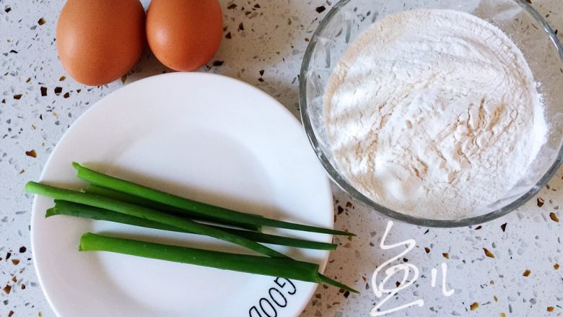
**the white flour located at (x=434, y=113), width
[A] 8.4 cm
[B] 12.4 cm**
B

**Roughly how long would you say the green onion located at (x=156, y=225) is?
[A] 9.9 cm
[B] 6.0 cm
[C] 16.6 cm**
C

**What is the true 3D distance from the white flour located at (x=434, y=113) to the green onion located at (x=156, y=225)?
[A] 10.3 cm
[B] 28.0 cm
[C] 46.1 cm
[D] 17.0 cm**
D

